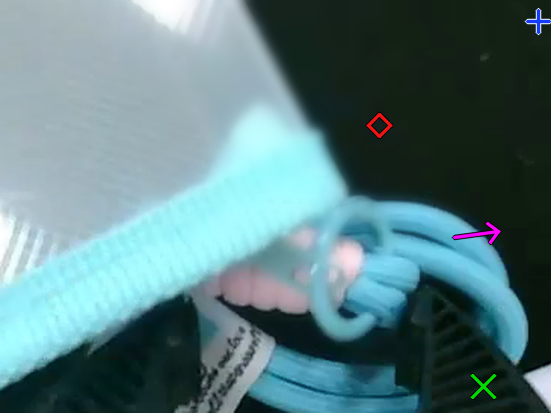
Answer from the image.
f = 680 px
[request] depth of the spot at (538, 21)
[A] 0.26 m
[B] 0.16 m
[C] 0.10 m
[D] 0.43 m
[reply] [B] 0.16 m
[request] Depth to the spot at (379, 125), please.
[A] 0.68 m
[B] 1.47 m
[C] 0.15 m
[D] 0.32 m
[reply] [C] 0.15 m
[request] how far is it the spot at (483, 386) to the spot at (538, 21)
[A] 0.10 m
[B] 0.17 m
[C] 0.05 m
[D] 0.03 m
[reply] [A] 0.10 m
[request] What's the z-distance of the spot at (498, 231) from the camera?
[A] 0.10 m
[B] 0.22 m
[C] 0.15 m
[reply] [C] 0.15 m
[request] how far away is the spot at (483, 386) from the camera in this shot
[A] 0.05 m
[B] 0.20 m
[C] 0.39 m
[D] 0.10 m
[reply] [D] 0.10 m
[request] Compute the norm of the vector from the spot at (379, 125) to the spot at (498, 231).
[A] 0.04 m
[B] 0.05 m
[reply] [A] 0.04 m
